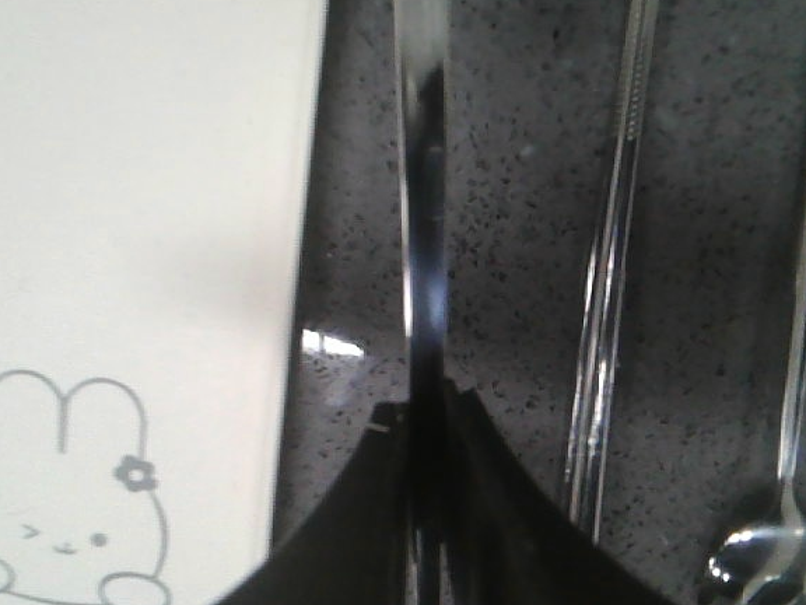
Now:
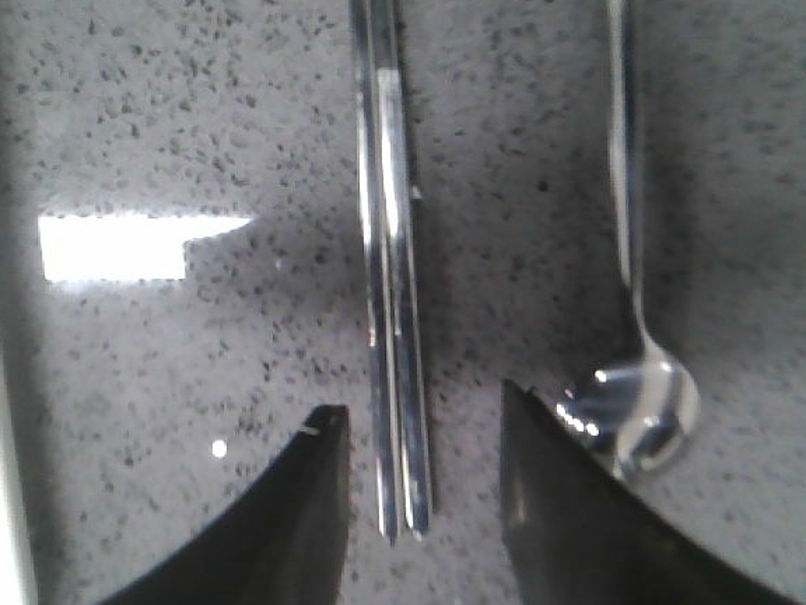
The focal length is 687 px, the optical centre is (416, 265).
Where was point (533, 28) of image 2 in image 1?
[731, 251]
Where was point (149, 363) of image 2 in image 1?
hidden
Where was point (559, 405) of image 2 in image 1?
[708, 555]
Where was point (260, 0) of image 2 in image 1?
[525, 206]
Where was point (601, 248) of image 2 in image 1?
[759, 428]
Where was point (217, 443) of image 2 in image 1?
hidden
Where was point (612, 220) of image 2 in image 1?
[772, 407]
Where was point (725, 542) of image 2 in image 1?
out of view
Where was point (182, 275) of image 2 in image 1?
hidden
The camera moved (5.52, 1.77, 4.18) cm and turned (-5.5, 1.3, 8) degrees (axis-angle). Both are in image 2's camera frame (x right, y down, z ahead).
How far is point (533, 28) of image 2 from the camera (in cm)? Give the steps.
In image 1: (731, 251)
Lens distortion: small
Without the rotation = (731, 251) rotated by (5.5, -1.3, -8) degrees = (706, 143)
Parallax in x = 706 − 533 = 173 px
Pixels from centre = 706 − 416 = 290 px
Depth = (focal length × move right − pixels from centre × move ahead) / parallax = (687 × 5.52 − 290 × 4.18) / 173 = (3792.24 − 1212.2) / 173 = 2580.04 / 173 = 14.9 cm
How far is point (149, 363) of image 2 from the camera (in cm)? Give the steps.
In image 1: hidden, so can't triangulate
Depth ≈ 16.5 cm
